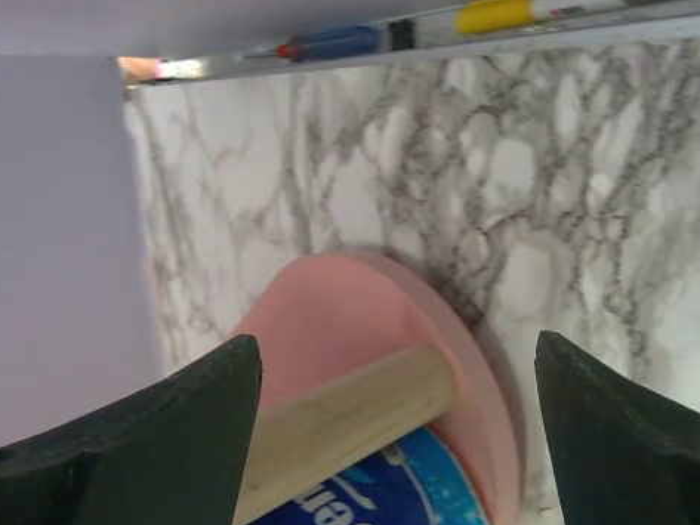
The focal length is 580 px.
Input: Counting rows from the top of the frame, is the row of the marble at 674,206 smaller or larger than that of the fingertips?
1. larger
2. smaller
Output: 2
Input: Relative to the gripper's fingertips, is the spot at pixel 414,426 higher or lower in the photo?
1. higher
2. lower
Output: 2
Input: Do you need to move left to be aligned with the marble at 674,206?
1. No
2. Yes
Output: 1
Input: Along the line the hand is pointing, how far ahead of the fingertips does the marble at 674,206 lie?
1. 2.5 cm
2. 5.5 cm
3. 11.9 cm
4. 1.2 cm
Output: 2
